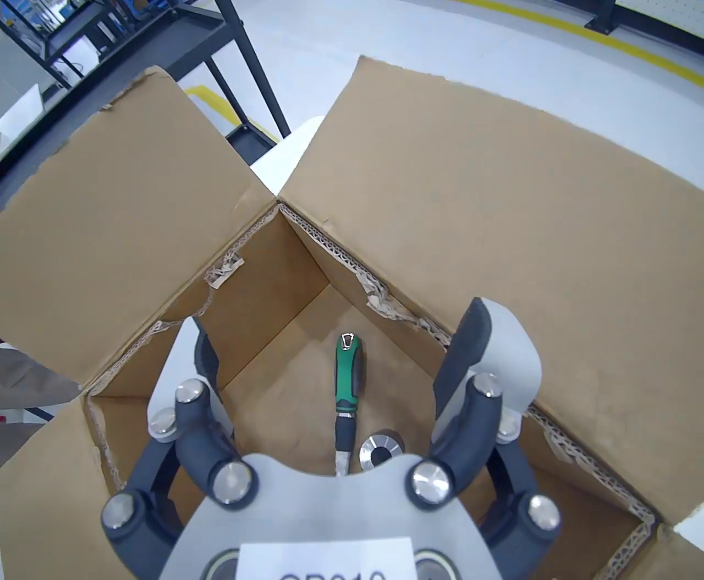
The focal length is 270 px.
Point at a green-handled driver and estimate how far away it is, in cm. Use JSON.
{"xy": [348, 351], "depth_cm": 28.1}
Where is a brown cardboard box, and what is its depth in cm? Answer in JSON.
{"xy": [492, 198], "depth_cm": 13.1}
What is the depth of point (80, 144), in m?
0.16
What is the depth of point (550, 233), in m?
0.12
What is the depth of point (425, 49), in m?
1.36
